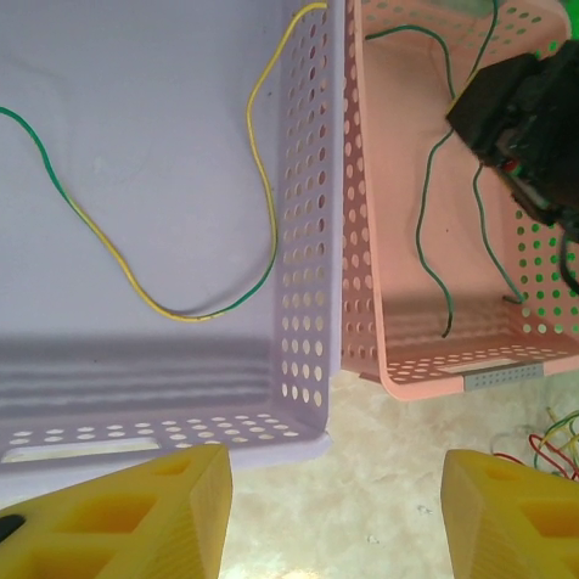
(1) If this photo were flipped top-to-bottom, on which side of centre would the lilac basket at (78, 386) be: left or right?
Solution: left
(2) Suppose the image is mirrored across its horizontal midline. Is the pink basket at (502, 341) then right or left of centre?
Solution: right
